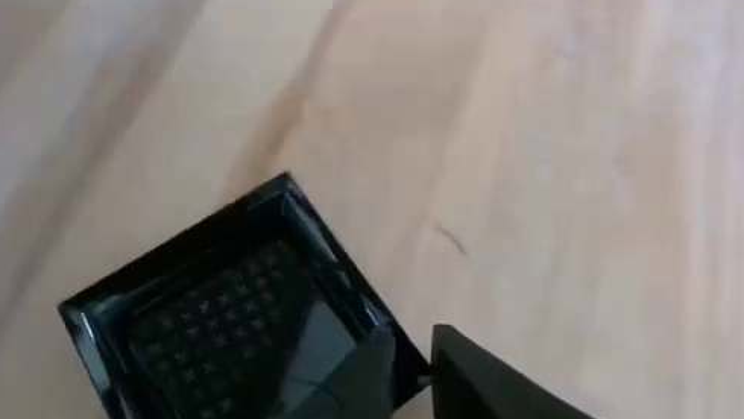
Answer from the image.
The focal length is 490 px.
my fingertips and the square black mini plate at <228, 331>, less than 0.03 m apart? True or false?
False

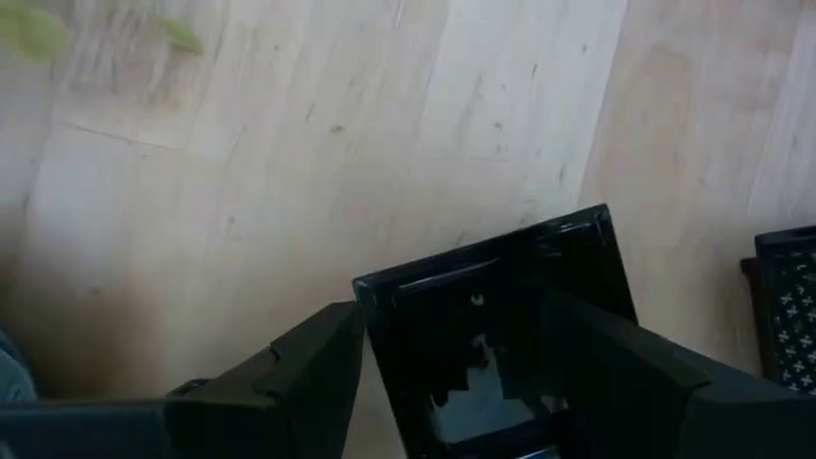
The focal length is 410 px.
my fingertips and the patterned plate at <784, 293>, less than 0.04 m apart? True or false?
False

